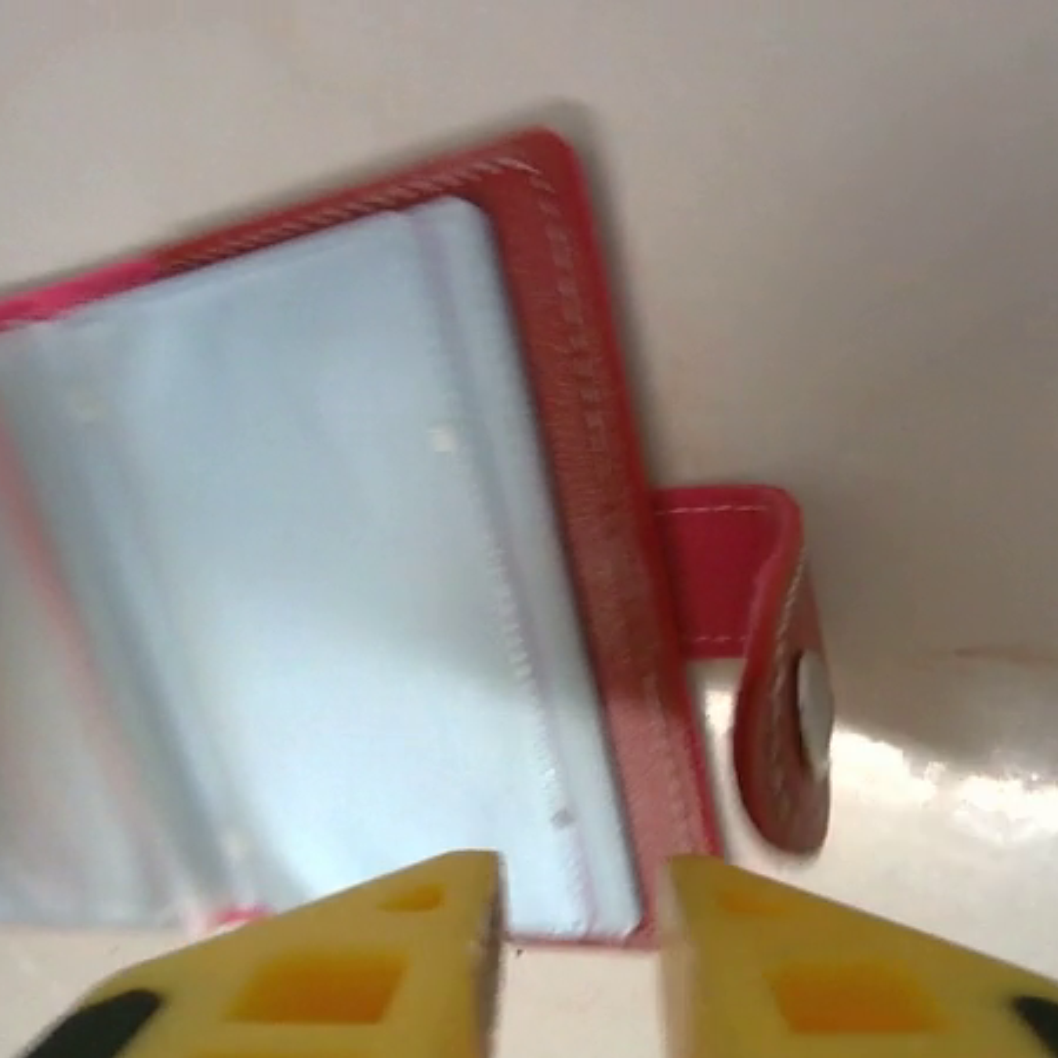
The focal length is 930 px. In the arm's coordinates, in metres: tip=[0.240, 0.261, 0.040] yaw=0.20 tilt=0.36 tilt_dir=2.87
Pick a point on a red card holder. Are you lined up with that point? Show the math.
Red card holder: at (685, 574)
Spot straight below the gripper: (652, 759)
Offset right in the picture ≈ 0.003 m
Offset up in the picture ≈ 0.026 m
Picture right, in the arm's axes = (cos(yaw), sin(yaw)) = (cos(0.20), sin(0.20)) = (0.980, 0.199)
Picture up, in the arm's axes = (-sin(yaw), cos(yaw)) = (-0.199, 0.980)
Move = offset right × picture right + offset up × picture up = 0.003 × (0.980, 0.199) + 0.026 × (-0.199, 0.980) = (-0.002, 0.026) m
New position = tip + move = (0.240, 0.261) + (-0.002, 0.026) = (0.238, 0.287) m
Length of the move = √((-0.002)² + 0.026²) = 0.026 m
Lined up (within 0.02 m)? 0.026 ≥ 0.02, so no
